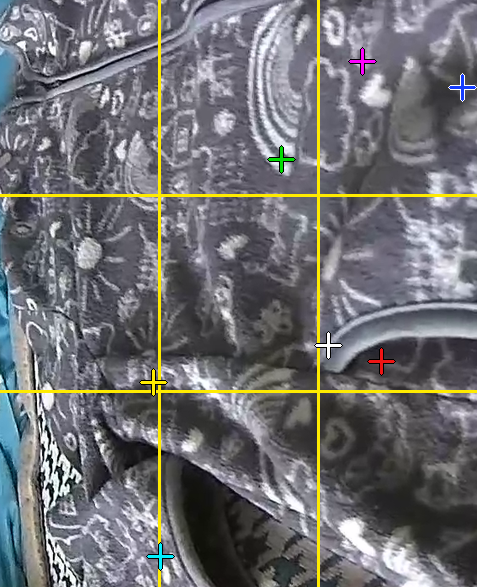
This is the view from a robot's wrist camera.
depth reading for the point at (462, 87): 151 millimeters
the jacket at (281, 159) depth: 232 millimeters
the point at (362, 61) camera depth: 191 millimeters
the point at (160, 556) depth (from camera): 263 millimeters
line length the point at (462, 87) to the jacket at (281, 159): 91 millimeters
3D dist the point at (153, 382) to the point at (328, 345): 108 millimeters
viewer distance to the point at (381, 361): 183 millimeters
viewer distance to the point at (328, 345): 198 millimeters
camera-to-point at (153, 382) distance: 280 millimeters
